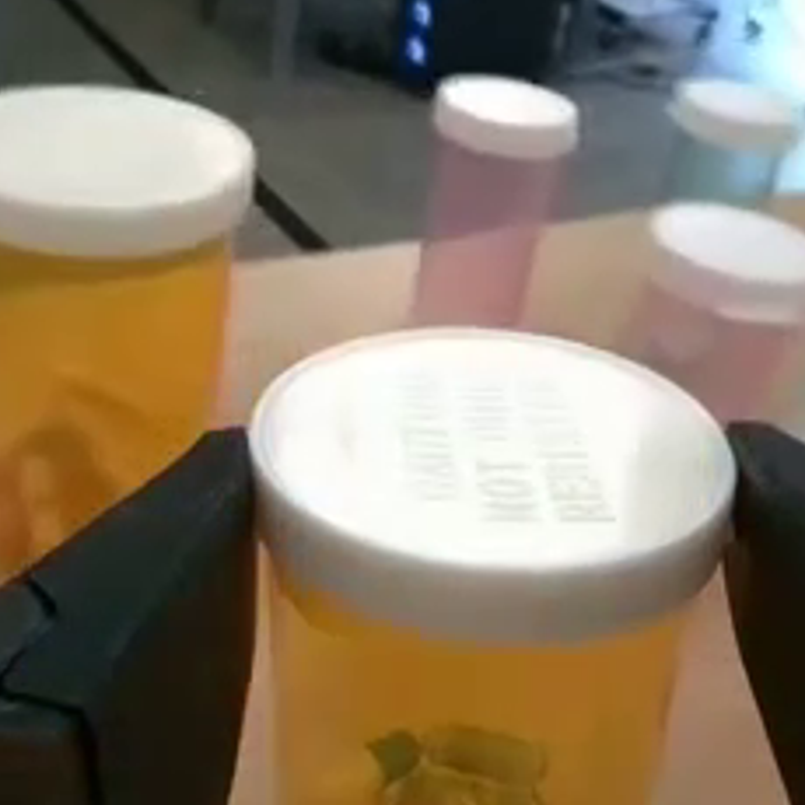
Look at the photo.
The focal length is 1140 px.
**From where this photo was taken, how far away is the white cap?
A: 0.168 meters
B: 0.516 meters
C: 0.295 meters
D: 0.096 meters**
D: 0.096 meters

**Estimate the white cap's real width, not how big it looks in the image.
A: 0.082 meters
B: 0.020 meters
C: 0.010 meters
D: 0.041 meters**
D: 0.041 meters

